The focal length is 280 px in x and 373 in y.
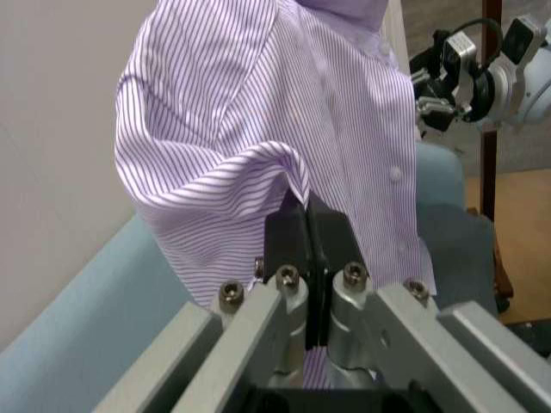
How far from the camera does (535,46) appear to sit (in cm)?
41.6

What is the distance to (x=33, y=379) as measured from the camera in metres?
0.447

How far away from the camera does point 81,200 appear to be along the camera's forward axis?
0.589m

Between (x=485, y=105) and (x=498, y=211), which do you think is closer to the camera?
(x=485, y=105)

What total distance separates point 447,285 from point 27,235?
88.3 centimetres

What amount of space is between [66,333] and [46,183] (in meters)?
0.219

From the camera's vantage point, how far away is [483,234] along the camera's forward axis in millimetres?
740

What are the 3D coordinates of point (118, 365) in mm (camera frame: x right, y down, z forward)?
(-305, 233, 550)

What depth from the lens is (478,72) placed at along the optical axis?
1.460ft

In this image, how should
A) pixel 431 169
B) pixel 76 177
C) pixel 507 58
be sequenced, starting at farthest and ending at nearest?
pixel 431 169 → pixel 76 177 → pixel 507 58

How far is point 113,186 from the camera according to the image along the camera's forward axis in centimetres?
65.5

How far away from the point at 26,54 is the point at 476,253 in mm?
1034

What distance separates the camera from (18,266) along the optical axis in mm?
491

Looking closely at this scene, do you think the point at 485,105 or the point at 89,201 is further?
the point at 89,201

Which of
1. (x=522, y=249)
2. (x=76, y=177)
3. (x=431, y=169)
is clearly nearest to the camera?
(x=76, y=177)

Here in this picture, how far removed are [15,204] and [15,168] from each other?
0.158ft

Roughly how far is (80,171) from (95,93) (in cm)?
14.1

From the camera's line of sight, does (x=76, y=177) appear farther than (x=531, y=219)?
No

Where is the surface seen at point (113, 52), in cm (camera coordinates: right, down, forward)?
(-38.3, -28.1, 66.8)

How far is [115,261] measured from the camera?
58.0cm

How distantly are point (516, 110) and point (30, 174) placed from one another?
85.9 cm

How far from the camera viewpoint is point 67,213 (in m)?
0.564

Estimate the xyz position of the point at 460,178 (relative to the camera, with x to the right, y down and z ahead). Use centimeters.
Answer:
(53.5, -6.3, 79.1)
